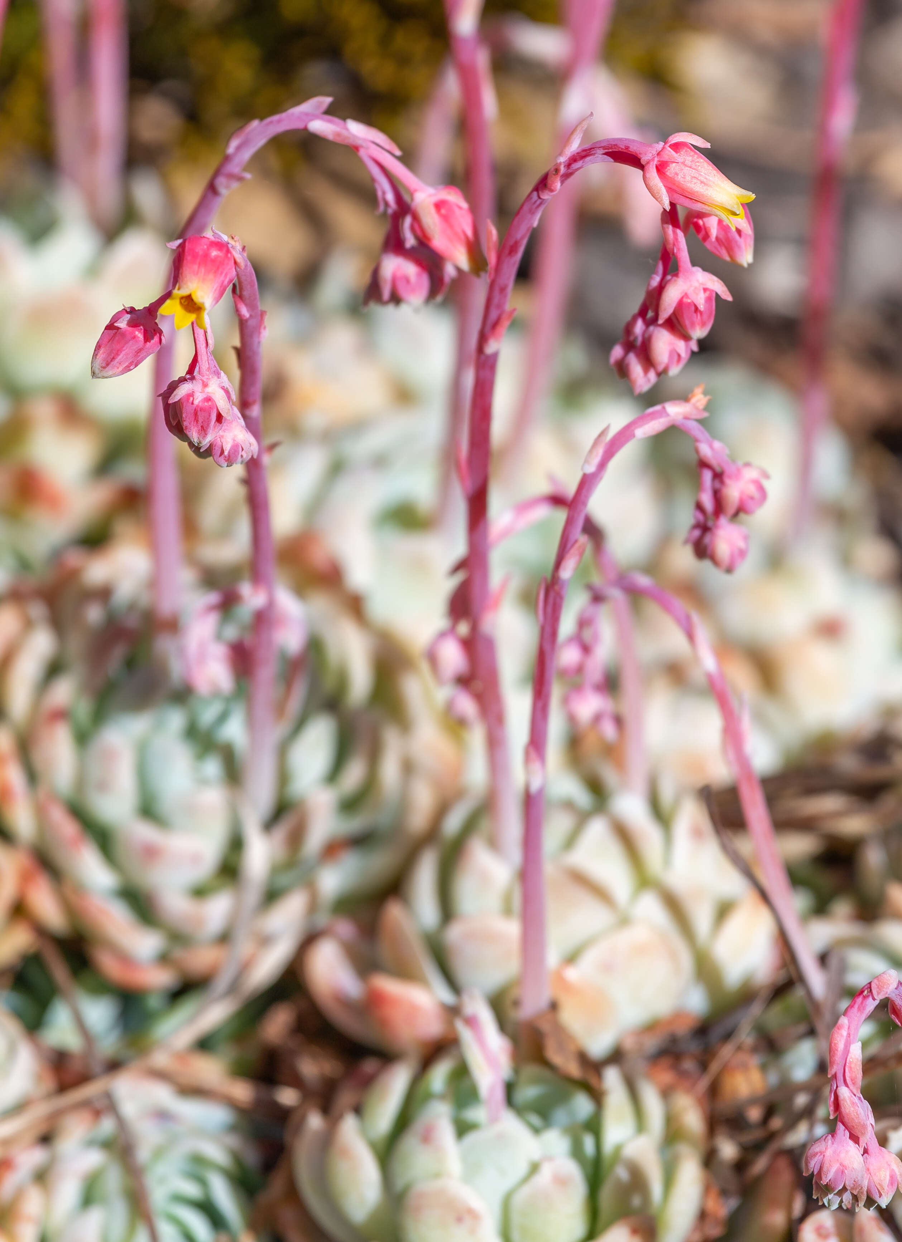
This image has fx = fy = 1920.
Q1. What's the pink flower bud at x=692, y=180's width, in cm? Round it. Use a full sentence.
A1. The span of the pink flower bud at x=692, y=180 from edge to edge is 1 cm.

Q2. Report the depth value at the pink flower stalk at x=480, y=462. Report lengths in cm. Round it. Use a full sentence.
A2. The estimated depth of the pink flower stalk at x=480, y=462 from the camera is 26 cm.

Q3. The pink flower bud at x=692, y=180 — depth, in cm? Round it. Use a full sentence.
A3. The camera is separated from the pink flower bud at x=692, y=180 by 22 cm.

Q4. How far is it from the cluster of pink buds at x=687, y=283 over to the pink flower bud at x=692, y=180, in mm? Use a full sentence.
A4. A straight line from the cluster of pink buds at x=687, y=283 to the pink flower bud at x=692, y=180 would be 13 mm long.

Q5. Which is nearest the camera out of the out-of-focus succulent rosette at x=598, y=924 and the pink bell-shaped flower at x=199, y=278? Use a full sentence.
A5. The nearer to the camera, of the out-of-focus succulent rosette at x=598, y=924 and the pink bell-shaped flower at x=199, y=278, is the pink bell-shaped flower.

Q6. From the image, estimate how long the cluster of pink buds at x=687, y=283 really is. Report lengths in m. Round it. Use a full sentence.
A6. Tip to tip, the cluster of pink buds at x=687, y=283 measures about 0.03 m.

